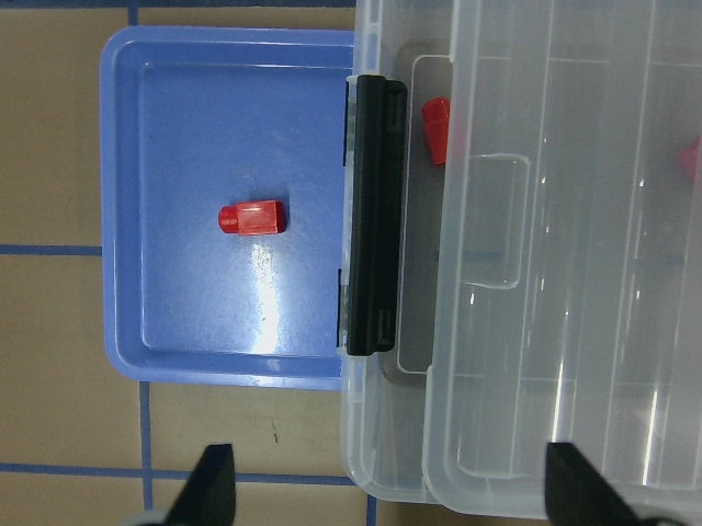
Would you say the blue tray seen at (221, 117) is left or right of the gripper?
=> left
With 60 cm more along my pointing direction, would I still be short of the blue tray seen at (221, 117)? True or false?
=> False.
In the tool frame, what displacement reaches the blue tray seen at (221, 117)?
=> Left 14.0 cm, up 16.4 cm, forward 34.6 cm.
